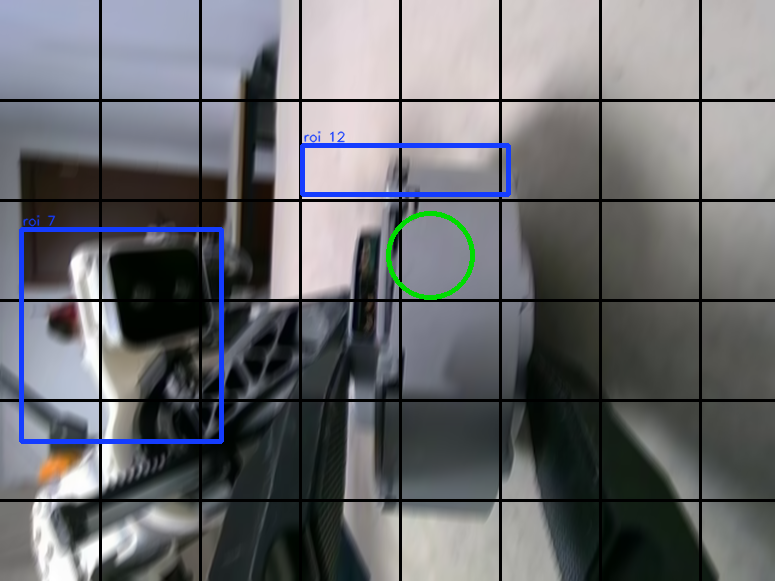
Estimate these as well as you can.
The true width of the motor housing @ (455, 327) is 3.5 cm.
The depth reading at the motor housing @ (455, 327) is 8.2 cm.
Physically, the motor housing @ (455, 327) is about 7.5 cm in length.
